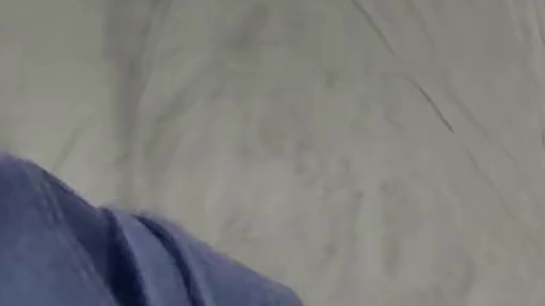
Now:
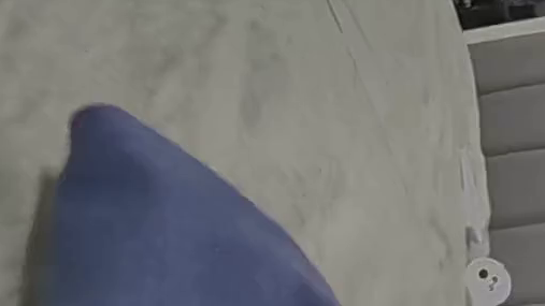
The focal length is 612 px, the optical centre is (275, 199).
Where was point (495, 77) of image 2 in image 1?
out of view
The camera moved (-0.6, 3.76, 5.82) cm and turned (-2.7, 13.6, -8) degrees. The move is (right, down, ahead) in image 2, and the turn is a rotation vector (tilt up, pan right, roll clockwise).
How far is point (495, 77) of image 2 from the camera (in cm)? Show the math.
Same point in image 1: out of view, so can't triangulate
Depth by eye ≈ 123.5 cm
